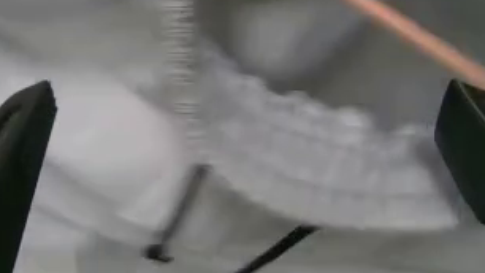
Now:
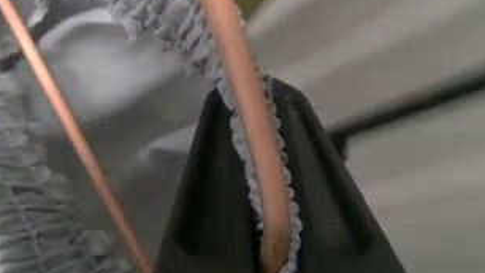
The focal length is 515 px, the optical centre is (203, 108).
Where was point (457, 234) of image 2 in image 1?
out of view
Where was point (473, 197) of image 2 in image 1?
out of view
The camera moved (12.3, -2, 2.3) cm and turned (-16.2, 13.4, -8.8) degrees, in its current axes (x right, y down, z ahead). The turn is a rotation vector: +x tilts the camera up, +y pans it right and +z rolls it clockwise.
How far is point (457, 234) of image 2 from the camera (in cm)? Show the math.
Match in image 1: out of view, so can't triangulate
Depth by eye ~ 126.0 cm
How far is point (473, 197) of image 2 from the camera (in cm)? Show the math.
Match in image 1: out of view, so can't triangulate
Depth by eye ~ 116.3 cm
